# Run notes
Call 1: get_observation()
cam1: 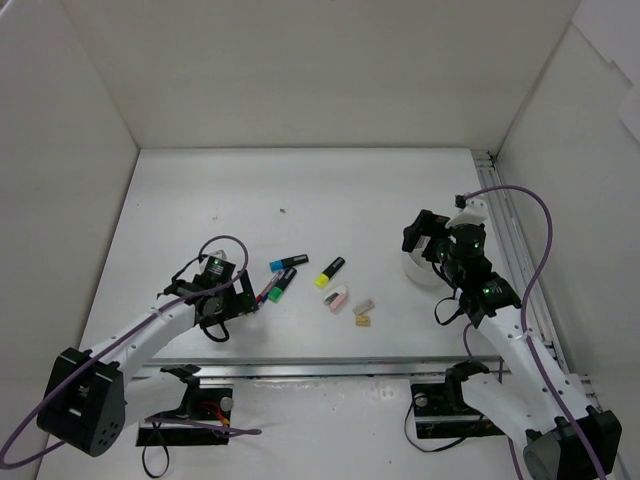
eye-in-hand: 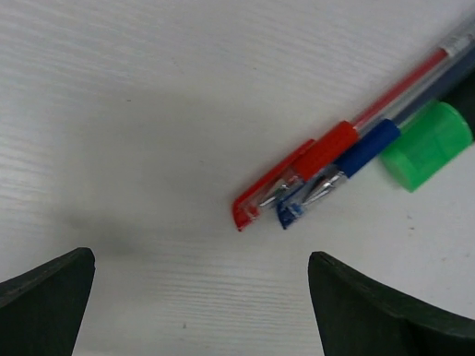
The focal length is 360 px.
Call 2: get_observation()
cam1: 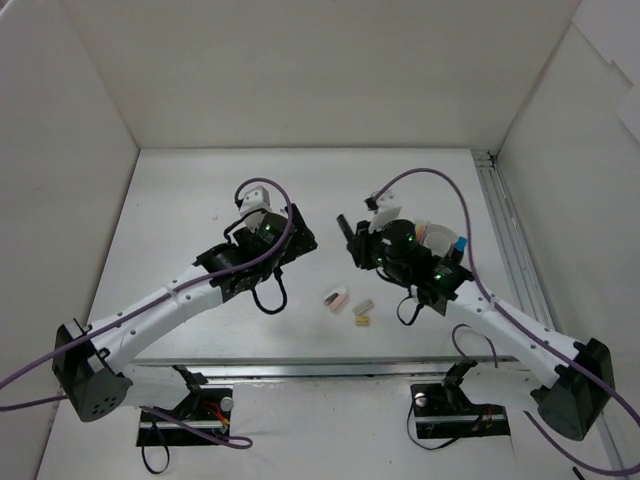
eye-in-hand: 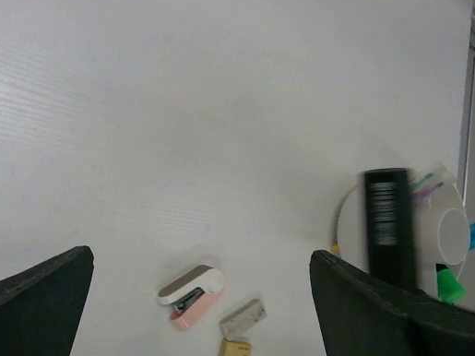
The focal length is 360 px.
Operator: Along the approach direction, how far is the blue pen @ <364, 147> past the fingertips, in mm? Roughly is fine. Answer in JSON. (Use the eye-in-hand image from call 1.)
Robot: {"answer_mm": 40}
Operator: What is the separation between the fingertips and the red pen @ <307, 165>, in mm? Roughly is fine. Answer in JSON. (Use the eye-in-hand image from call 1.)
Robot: {"answer_mm": 61}
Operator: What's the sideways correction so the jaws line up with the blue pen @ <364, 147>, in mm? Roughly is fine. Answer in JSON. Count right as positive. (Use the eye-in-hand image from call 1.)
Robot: {"right_mm": 71}
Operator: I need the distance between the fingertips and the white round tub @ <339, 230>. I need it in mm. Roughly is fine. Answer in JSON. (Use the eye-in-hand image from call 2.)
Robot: {"answer_mm": 339}
